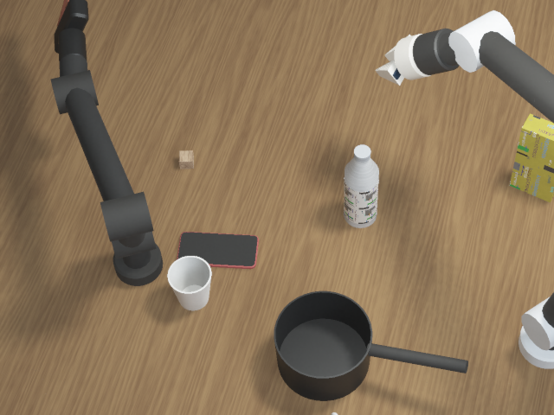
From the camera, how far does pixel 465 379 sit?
216.0 cm

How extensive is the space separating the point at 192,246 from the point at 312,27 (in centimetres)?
60.5

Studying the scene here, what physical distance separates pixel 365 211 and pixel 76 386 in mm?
618

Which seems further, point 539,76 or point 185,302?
point 185,302

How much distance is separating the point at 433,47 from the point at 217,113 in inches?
23.71

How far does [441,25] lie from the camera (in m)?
2.625

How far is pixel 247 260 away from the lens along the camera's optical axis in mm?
2304

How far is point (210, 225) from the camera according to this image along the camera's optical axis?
236.1 cm

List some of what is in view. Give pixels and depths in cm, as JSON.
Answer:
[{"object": "cube", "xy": [186, 159], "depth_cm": 241.8}, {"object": "bottle", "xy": [361, 188], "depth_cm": 223.6}]

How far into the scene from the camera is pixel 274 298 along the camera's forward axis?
7.432 ft

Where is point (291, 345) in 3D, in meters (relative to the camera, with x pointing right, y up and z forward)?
(0.026, -0.248, 2.205)

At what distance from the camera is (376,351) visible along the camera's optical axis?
2090 mm

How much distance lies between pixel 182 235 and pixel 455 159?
0.560 metres

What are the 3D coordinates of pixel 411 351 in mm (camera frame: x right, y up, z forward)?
(227, -243, 2076)

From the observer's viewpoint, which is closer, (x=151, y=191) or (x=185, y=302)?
(x=185, y=302)

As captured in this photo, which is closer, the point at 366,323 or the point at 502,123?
the point at 366,323

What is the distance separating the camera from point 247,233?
2348mm

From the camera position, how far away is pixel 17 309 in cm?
227.3
